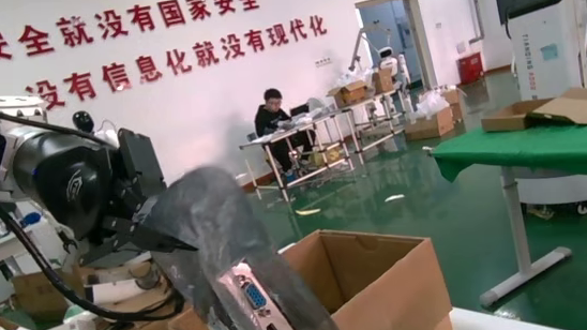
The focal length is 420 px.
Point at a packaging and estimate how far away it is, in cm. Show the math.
Position in the image: (424, 129)
Opposite edges: (406, 136), (452, 118)
Apparent size = √((452 - 406)² + (136 - 118)²) = 49 px
True size ≈ 54.8 cm
Distance = focal length × true size / apparent size = 420 × 54.8 / 49 = 469.7 cm
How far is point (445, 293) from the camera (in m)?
0.59
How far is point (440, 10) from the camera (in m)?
7.07
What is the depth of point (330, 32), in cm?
601.2
